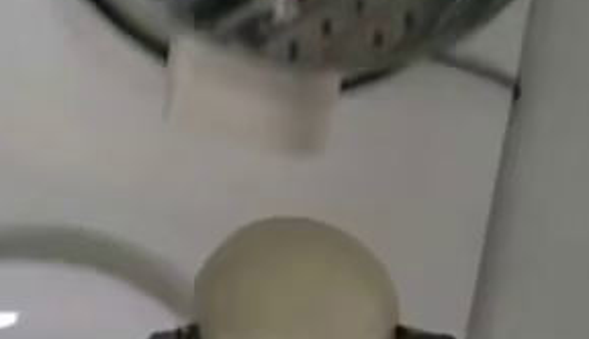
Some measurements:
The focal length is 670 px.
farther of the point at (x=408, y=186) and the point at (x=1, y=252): The point at (x=408, y=186)
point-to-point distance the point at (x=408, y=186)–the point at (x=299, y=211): 96 mm
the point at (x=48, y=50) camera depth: 473 mm
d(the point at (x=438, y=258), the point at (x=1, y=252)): 340 mm
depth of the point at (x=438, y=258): 559 mm
